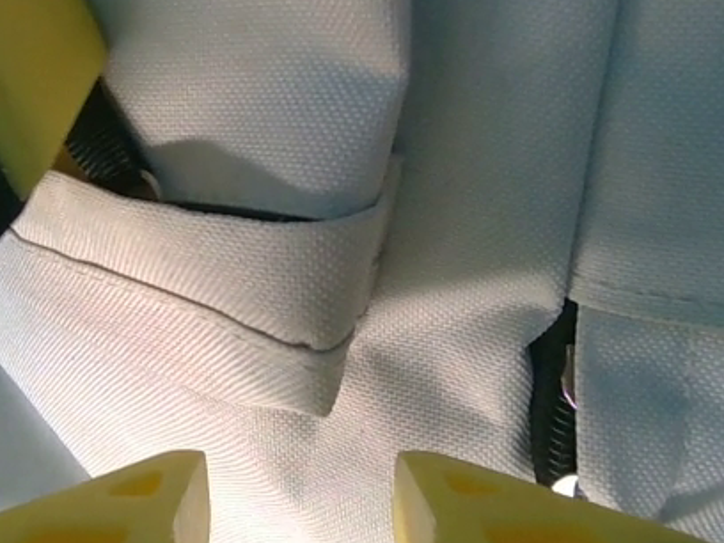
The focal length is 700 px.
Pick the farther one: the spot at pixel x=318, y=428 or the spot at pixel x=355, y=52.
spot at pixel x=318, y=428

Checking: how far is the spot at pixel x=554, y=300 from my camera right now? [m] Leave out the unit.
0.113

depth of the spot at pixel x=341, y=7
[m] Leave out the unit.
0.089

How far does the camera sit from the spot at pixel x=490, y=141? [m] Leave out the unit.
0.106

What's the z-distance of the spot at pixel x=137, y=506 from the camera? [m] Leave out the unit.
0.074

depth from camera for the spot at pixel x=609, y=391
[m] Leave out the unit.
0.115

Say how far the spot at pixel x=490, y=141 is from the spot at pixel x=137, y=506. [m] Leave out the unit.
0.070

